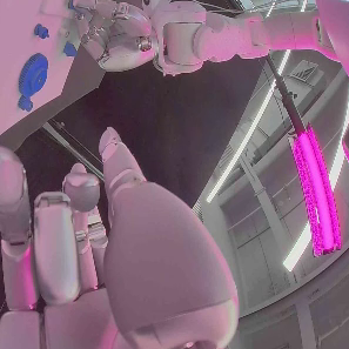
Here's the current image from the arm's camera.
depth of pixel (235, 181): 3.1 metres
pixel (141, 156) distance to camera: 1.2 metres
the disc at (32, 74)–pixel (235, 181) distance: 3.3 metres
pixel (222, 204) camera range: 3.1 metres
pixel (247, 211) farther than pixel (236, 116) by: 1.3 metres
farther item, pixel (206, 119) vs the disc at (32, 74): pixel (206, 119)
